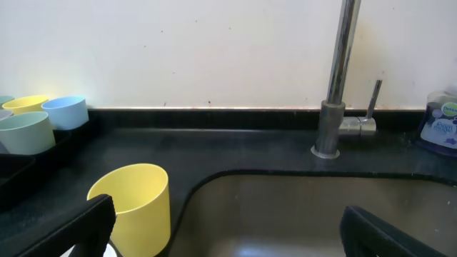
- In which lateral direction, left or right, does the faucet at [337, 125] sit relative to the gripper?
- right
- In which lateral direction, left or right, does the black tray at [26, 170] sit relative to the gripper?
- left
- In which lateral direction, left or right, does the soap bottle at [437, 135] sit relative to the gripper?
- right
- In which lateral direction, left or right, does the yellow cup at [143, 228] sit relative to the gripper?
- left
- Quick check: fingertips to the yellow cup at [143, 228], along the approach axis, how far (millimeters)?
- 49mm
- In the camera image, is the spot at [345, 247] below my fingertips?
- yes
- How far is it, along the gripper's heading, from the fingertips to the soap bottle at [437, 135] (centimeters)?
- 24.4cm
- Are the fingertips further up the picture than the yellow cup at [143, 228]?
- yes
